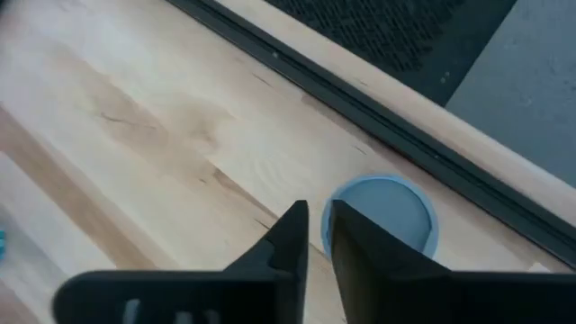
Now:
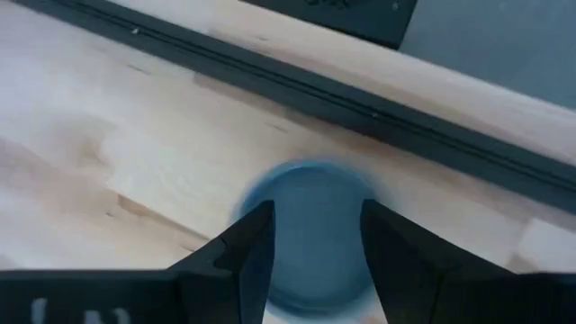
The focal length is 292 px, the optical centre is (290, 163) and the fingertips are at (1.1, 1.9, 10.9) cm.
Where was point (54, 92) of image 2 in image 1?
[190, 79]
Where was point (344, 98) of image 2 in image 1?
[416, 138]
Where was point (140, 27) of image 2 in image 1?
[280, 53]
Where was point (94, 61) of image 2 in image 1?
[230, 66]
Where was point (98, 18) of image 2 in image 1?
[252, 40]
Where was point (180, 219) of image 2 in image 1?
[261, 198]
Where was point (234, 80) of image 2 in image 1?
[335, 106]
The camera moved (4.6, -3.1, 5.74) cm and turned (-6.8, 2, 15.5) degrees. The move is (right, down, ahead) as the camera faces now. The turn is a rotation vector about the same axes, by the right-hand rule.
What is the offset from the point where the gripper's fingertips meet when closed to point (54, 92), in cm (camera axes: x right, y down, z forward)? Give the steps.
In image 1: (190, 79)
Lens distortion: small
Without the rotation = (190, 79) rotated by (6.8, -2, -15.5) degrees = (150, 72)
Disparity in x = 150 - 54 = 96 px
Pixels from centre = 150 - 290 = -140 px
Depth = (focal length × move right - pixels from centre × move ahead) / disparity = (292 × 4.6 - (-140) × 5.74) / 96 = (1343.2 - (-803.6)) / 96 = 2146.8 / 96 = 22.4 cm
Right of the camera ≈ -18.3 cm
Down from the camera ≈ -5.5 cm
From the fingertips = (right, down, depth) - fingertips = (-18.3, -5.5, 22.4) - (1.1, 1.9, 10.9) = (-19.4, -7.4, 11.5) cm
If I closed now, would that point be between the fingertips? no
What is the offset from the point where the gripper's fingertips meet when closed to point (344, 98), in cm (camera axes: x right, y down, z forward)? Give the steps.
In image 1: (416, 138)
Lens distortion: small
Without the rotation = (416, 138) rotated by (6.8, -2, -15.5) degrees = (391, 72)
Disparity in x = 391 - 344 = 47 px
Pixels from centre = 391 - 290 = 101 px
Depth = (focal length × move right - pixels from centre × move ahead) / disparity = (292 × 4.6 - 101 × 5.74) / 47 = (1343.2 - 579.74) / 47 = 763.46 / 47 = 16.2 cm
Right of the camera = (x - centre x) × depth / focal length = (344 - 290) × 16.2 / 292 = 3.0 cm
Down from the camera = (y - centre y) × depth / focal length = (98 - 163) × 16.2 / 292 = -3.6 cm
From the fingertips = (right, down, depth) - fingertips = (3.0, -3.6, 16.2) - (1.1, 1.9, 10.9) = (1.9, -5.5, 5.3) cm
If I closed now, would that point be between the fingertips? no
